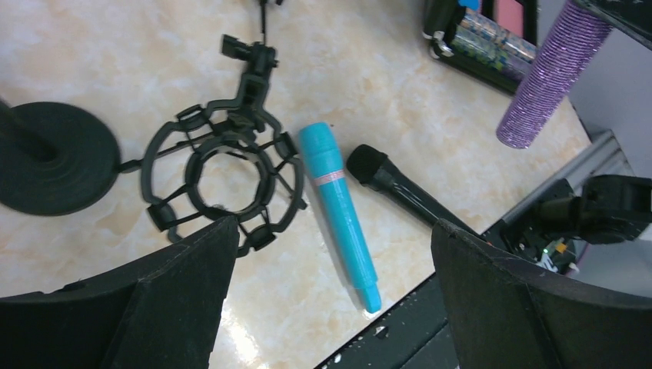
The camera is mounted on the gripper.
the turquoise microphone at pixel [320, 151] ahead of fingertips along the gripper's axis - 194 millimeters
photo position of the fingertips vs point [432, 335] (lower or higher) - higher
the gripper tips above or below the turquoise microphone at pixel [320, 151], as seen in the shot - below
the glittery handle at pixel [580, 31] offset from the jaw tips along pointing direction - 167 millimeters
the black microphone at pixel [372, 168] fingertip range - 261 millimeters
